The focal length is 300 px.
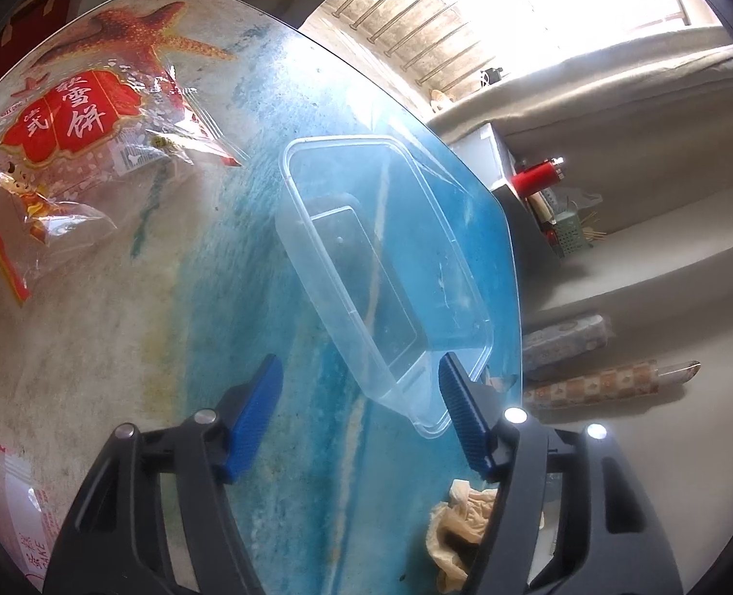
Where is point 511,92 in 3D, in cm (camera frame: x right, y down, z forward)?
(51.9, -71.9, 77.5)

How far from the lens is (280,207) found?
6.00 inches

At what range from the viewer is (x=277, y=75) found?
17.5 cm

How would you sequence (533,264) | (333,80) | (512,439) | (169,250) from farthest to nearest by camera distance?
(533,264)
(333,80)
(169,250)
(512,439)

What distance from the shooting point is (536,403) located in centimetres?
136.6

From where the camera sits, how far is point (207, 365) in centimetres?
11.3

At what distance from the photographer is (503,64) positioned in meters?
1.272

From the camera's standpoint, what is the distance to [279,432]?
0.127 meters

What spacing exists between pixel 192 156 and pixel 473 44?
2.010m

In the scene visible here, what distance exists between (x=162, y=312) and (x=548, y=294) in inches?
55.77

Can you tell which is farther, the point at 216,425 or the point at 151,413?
the point at 151,413

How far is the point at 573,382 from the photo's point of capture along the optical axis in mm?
1236

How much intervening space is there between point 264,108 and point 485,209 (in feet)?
0.997

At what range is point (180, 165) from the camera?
0.119 m

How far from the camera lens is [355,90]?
23.9 centimetres

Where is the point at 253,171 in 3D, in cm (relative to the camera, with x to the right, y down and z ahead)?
(-6.4, -7.1, 14.9)

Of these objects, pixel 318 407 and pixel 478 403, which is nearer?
pixel 478 403

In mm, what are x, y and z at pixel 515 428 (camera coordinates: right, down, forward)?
(40, 35, 67)

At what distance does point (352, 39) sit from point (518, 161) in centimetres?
123.3

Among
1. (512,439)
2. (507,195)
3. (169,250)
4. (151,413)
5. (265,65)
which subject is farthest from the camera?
(507,195)

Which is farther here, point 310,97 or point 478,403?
point 310,97

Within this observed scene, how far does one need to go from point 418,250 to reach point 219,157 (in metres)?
0.162

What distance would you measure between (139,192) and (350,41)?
5.898ft
